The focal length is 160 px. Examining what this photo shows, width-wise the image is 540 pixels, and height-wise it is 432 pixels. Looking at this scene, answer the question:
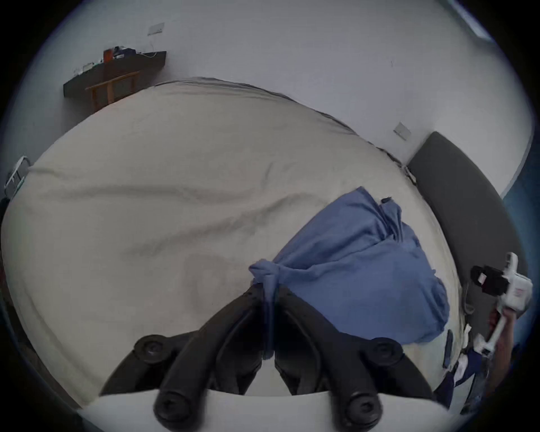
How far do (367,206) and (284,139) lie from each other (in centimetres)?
30.6

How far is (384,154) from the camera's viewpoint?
0.980 m

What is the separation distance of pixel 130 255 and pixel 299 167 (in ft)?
1.237

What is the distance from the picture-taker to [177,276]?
158 mm

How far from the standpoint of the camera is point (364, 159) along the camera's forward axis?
24.90 inches

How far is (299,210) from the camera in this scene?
0.934 ft

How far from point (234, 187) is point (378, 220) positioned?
33.9 cm

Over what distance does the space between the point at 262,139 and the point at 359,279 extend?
0.401 meters

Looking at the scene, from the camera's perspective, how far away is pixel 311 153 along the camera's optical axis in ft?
1.482

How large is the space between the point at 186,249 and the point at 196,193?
96 millimetres

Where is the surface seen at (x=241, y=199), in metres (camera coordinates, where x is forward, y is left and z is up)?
(0.255, 0.047, 0.028)

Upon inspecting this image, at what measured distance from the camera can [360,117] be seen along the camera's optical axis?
92.1 cm

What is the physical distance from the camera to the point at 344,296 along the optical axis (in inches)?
7.86

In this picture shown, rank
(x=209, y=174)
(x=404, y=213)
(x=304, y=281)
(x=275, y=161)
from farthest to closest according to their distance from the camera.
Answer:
(x=404, y=213) > (x=275, y=161) > (x=209, y=174) > (x=304, y=281)

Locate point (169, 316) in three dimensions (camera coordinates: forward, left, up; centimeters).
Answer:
(12.9, 11.0, -10.9)

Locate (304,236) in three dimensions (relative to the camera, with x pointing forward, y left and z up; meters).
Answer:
(0.247, -0.054, -0.032)

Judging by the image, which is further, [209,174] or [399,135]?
[399,135]

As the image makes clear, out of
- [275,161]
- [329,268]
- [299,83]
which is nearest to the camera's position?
[329,268]

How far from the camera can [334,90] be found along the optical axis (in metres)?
0.823

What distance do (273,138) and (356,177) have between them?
29.3 cm

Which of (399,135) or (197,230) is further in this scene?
(399,135)

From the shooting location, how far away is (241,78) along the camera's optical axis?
842mm

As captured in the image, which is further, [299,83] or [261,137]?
[299,83]
